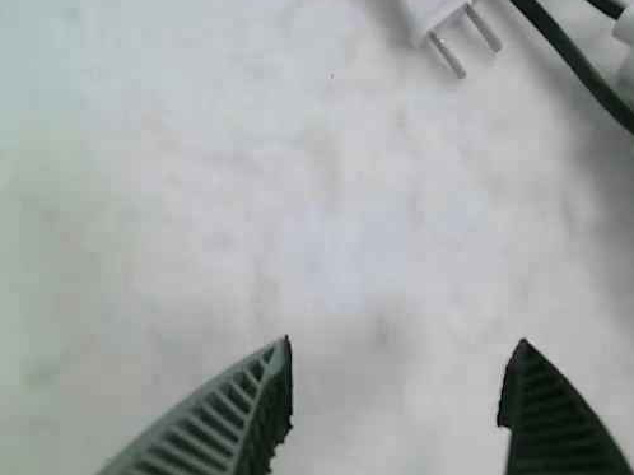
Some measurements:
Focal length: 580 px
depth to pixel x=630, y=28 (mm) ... 133
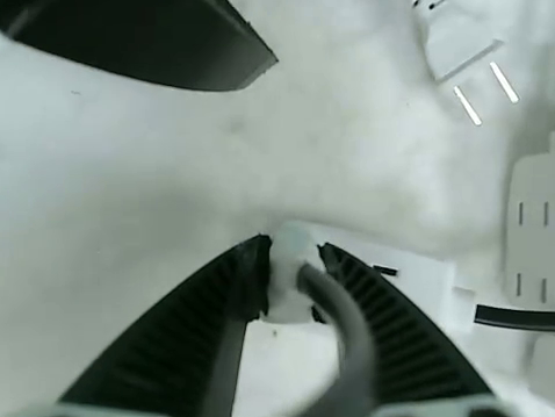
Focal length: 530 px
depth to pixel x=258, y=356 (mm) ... 169
